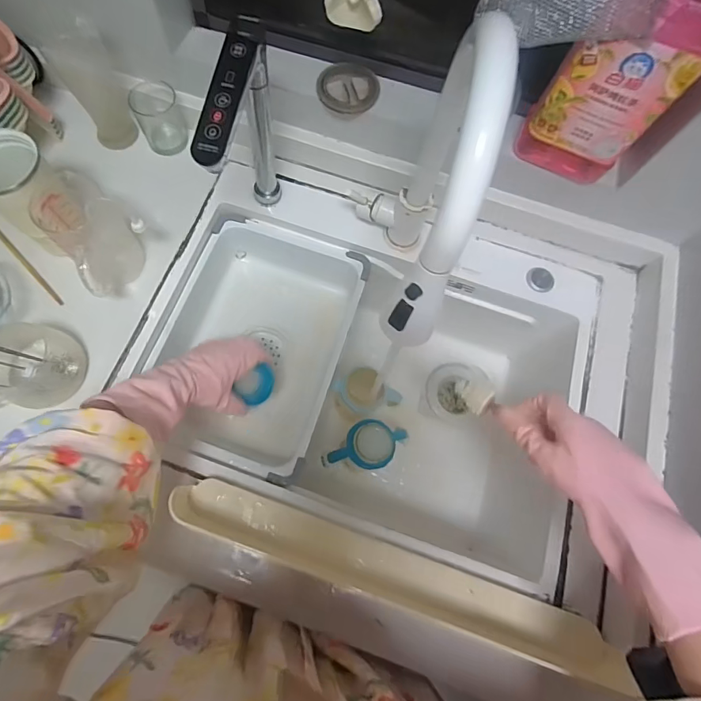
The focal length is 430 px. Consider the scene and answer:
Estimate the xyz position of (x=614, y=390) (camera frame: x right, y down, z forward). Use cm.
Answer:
(35.7, 5.1, 62.4)

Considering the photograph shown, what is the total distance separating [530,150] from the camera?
556 millimetres

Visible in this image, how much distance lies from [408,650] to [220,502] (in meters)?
0.259

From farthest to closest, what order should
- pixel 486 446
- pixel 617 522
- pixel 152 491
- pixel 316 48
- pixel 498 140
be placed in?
pixel 486 446 → pixel 316 48 → pixel 152 491 → pixel 617 522 → pixel 498 140

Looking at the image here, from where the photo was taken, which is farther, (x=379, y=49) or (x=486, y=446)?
(x=486, y=446)

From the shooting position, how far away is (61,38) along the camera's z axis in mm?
489

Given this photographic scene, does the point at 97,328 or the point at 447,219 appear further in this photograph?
the point at 97,328

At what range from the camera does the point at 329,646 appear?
466mm

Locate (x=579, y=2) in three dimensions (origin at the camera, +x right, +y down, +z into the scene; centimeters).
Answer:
(20.1, -30.8, 37.9)

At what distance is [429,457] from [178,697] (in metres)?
0.551

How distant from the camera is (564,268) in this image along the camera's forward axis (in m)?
0.667

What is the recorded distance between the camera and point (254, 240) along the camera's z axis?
73.2 cm

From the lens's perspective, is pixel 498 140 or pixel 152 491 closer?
pixel 498 140

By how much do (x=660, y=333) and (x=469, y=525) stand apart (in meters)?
0.400

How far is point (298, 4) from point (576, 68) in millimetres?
381

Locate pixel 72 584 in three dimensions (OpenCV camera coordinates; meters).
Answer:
(-0.186, 0.155, 0.289)

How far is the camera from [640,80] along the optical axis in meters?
0.427

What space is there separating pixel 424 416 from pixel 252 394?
33.7cm

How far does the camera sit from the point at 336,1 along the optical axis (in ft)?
1.531

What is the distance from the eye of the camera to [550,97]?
48.0cm

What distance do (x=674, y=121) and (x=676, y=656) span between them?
49.7 cm

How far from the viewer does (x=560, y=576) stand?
54.1cm

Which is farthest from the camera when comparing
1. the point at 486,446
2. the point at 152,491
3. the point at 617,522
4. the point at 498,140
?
the point at 486,446
